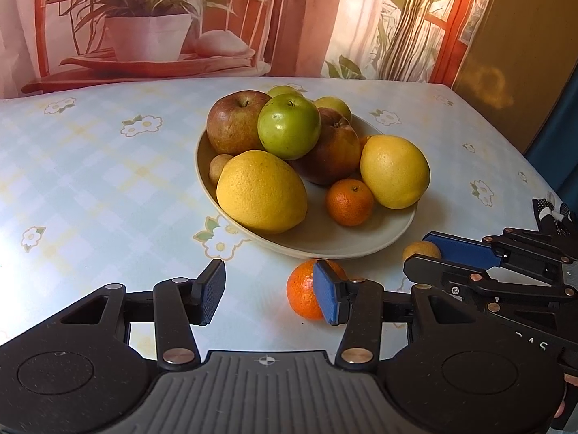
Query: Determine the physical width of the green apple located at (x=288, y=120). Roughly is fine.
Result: About 44 millimetres.
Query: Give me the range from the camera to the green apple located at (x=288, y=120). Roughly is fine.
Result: About 195 millimetres.
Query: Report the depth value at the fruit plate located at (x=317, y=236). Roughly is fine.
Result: About 226 millimetres.
